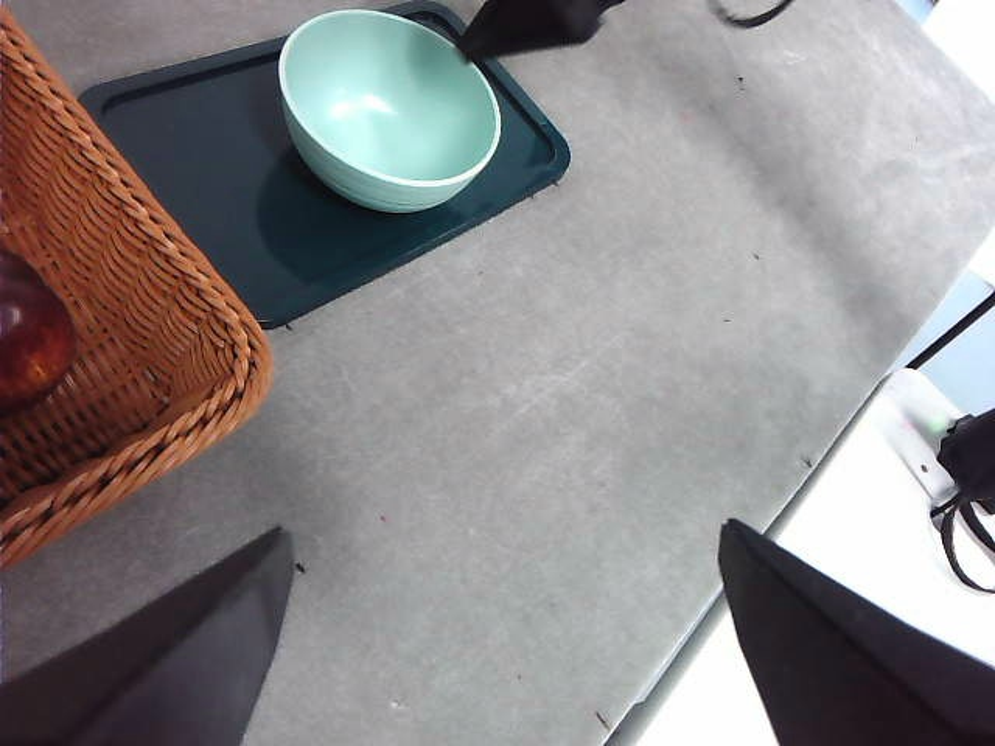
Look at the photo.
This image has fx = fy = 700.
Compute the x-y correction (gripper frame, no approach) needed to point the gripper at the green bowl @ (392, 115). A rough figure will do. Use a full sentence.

Getting the TCP in line with the green bowl takes 7 cm left and 7 cm up.

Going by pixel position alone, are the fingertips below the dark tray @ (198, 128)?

Yes.

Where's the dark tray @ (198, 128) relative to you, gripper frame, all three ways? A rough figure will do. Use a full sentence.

In the end effector's own frame, reaching the dark tray takes a move of 17 cm left, 6 cm up and 31 cm forward.

